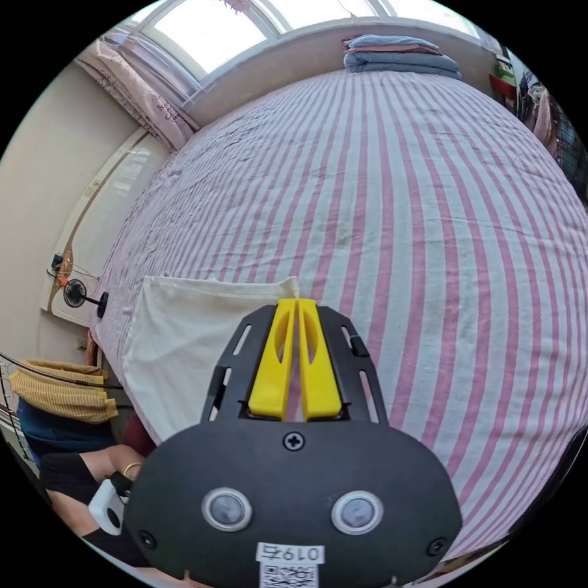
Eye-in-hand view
- Is the surface at (225, 246) set back farther from the camera than the surface at (392, 230)? True or false?
- True.
- Is the surface at (187, 330) set back farther from the camera than the surface at (329, 287)? True or false?
- True.
- Is the surface at (315, 264) set back farther from the camera than the surface at (447, 339)? True or false?
- True.
- Could you tell me how far apart the surface at (315, 264) and the surface at (187, 330) really are (inches)?
- Somewhere around 10.5 in.
- Estimate how far from the lens the surface at (331, 191) is. (Unit: inches)
- It's 11.3 in away.
- I want to know how far the surface at (225, 246) is from the surface at (392, 230). (Unit: inches)
- ~12.5 in
- In the actual world, the surface at (447, 339) is how far from the surface at (329, 287) (inches)?
- 6.1 in or so.
